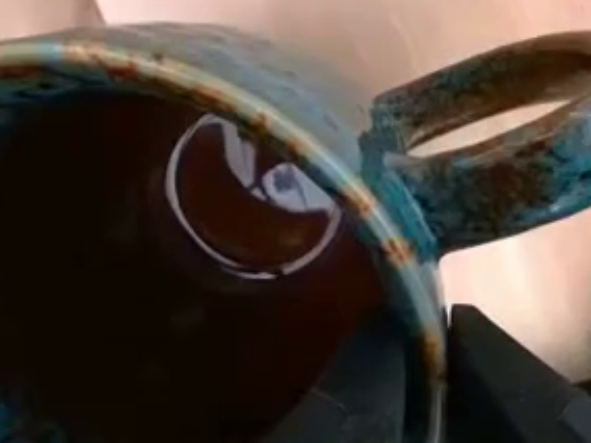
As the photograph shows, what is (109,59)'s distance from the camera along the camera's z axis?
0.087 meters

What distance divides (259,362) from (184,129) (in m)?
0.061

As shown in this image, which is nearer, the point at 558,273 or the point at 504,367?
the point at 504,367

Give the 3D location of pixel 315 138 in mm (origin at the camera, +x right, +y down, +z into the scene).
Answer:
(3, -10, 85)

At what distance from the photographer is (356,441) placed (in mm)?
64

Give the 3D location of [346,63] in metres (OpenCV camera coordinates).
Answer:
(0.015, -0.045, 0.190)

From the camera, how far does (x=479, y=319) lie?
98 millimetres

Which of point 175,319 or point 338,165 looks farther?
point 175,319

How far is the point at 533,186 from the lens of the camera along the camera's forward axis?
3.57 inches

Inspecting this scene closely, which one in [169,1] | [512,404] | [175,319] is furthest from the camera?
[169,1]

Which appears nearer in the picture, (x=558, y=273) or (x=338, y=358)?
(x=338, y=358)

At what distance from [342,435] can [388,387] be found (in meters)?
0.012

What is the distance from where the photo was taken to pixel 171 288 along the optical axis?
175 mm

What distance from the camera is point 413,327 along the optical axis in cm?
8.8

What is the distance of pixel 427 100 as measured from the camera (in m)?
0.126

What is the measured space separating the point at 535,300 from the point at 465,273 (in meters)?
0.024

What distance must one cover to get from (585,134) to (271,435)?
0.186 feet

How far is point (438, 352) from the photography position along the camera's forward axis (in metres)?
0.089

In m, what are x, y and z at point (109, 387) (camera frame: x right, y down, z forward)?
(-0.040, 0.037, 0.154)

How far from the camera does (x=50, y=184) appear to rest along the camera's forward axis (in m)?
0.150

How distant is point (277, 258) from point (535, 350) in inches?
3.61

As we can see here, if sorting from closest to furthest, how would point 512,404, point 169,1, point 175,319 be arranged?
point 512,404, point 175,319, point 169,1

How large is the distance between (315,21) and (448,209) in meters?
0.107
